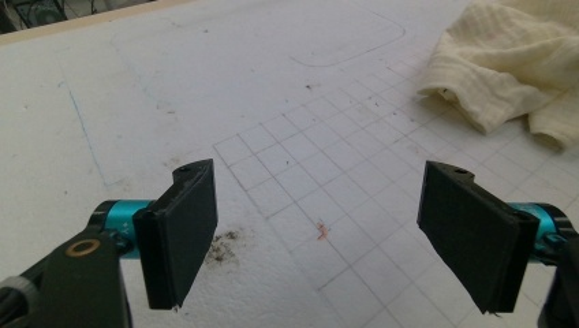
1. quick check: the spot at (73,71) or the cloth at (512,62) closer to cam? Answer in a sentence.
That's the cloth at (512,62).
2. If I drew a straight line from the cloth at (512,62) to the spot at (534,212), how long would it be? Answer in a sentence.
The distance is about 20.4 centimetres.
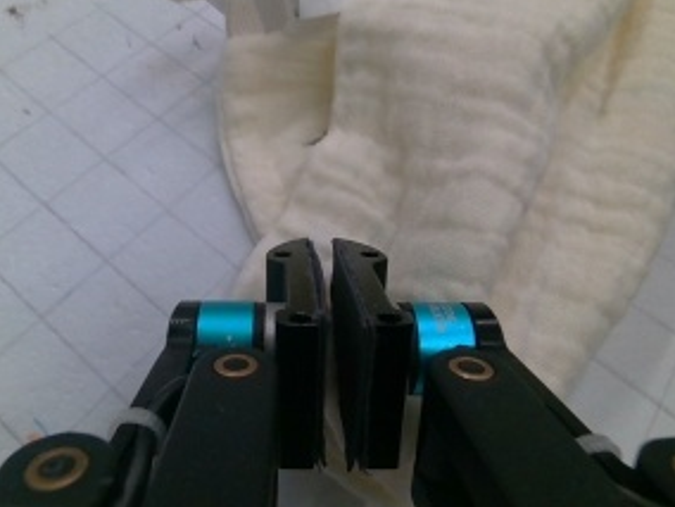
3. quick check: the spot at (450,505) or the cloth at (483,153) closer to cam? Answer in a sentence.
That's the spot at (450,505).
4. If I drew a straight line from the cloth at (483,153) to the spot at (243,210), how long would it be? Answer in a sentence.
The distance is about 5.9 centimetres.
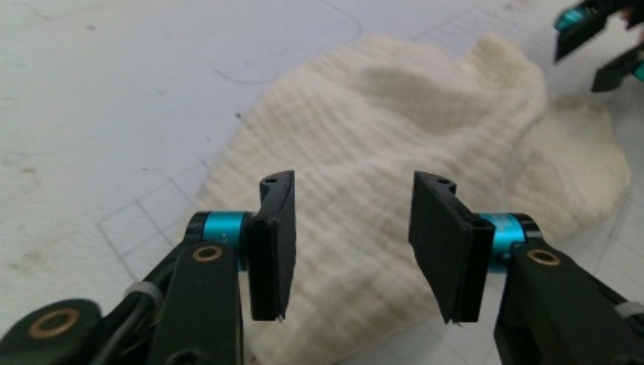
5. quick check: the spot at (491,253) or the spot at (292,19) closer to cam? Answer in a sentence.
That's the spot at (491,253).
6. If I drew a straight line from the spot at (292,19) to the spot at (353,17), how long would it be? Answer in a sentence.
The distance is about 5.8 centimetres.
